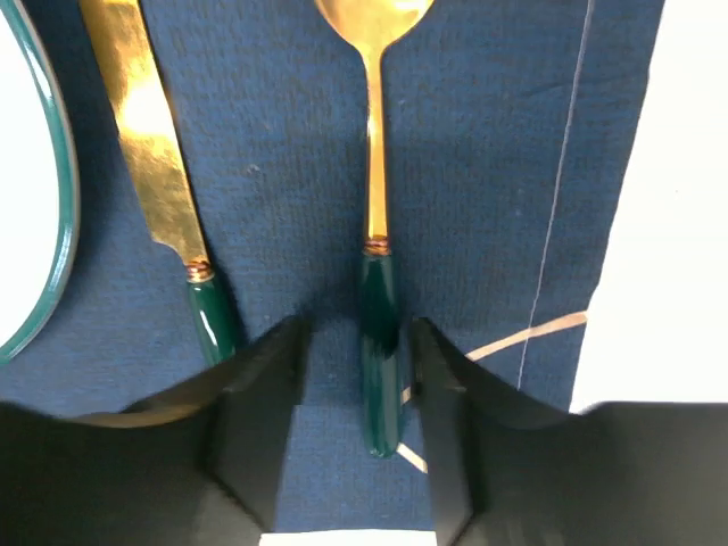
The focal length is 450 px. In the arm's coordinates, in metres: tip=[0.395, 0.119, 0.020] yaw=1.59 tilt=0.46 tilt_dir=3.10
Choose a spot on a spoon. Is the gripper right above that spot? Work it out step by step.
Spoon: at (370, 23)
Spot straight below the gripper: (356, 327)
Error right in the image ≈ 0.005 m
Error up in the image ≈ 0.090 m
Image right, in the arm's axes = (cos(yaw), sin(yaw)) = (cos(1.59), sin(1.59)) = (-0.019, 1.000)
Image up, in the arm's axes = (-sin(yaw), cos(yaw)) = (-1.000, -0.019)
Move = error right × image right + error up × image up = 0.005 × (-0.019, 1.000) + 0.090 × (-1.000, -0.019) = (-0.090, 0.003) m
New position = tip + move = (0.395, 0.119) + (-0.090, 0.003) = (0.305, 0.122) m
Distance to move = √((-0.090)² + 0.003²) = 0.090 m
Lined up (within 0.02 m)? 0.090 ≥ 0.02, so no
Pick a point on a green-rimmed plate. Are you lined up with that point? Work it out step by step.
Green-rimmed plate: at (39, 179)
Spot straight below the gripper: (356, 327)
Error right in the image ≈ -0.085 m
Error up in the image ≈ 0.053 m
Image right, in the arm's axes = (cos(yaw), sin(yaw)) = (cos(1.59), sin(1.59)) = (-0.019, 1.000)
Image up, in the arm's axes = (-sin(yaw), cos(yaw)) = (-1.000, -0.019)
Move = error right × image right + error up × image up = -0.085 × (-0.019, 1.000) + 0.053 × (-1.000, -0.019) = (-0.051, -0.086) m
New position = tip + move = (0.395, 0.119) + (-0.051, -0.086) = (0.344, 0.033) m
Distance to move = √((-0.051)² + (-0.086)²) = 0.100 m
Lined up (within 0.02 m)? 0.100 ≥ 0.02, so no
